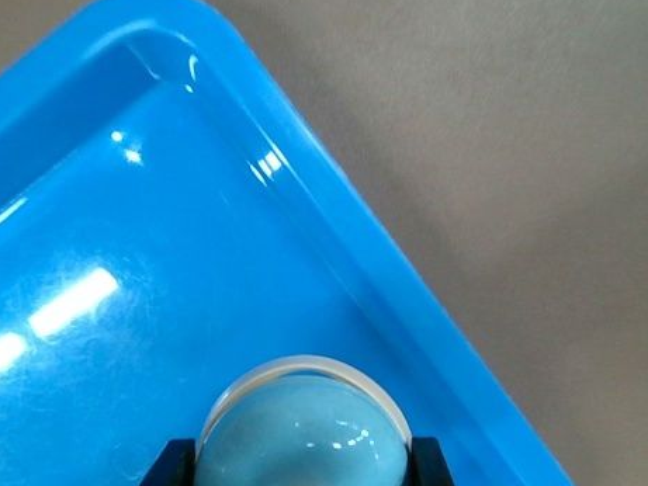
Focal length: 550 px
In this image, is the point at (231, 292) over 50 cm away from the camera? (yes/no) No.
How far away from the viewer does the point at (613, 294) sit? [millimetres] 212 mm.
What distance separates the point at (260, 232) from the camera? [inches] 8 in.
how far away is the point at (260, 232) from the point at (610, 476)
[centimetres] 18 cm.
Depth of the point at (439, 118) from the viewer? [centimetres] 21 cm.
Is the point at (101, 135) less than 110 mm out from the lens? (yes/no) No.
